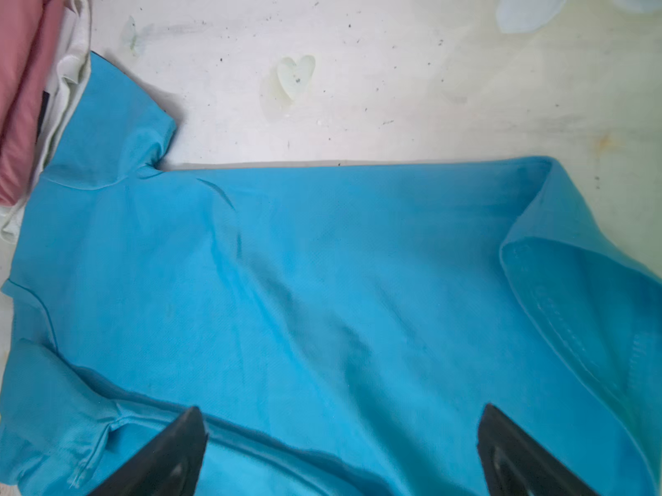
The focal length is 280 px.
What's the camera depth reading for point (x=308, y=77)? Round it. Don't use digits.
Twenty-two centimetres.
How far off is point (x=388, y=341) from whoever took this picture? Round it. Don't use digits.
Eighteen centimetres.
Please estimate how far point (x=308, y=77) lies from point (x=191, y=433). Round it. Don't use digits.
Twenty-two centimetres.
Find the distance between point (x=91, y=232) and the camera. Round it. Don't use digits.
Twenty-nine centimetres.
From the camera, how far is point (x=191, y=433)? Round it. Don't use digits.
Nine centimetres.
